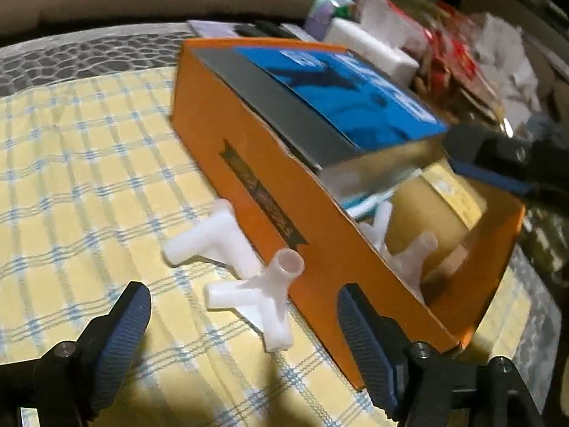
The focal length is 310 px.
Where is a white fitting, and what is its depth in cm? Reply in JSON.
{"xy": [261, 298], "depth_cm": 18.8}
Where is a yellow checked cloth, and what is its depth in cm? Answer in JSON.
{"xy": [0, 225], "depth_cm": 18.1}
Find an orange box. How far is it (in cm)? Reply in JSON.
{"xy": [280, 202], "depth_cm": 18.5}
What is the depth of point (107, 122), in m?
0.28
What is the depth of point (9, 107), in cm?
26.4
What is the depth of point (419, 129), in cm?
24.2
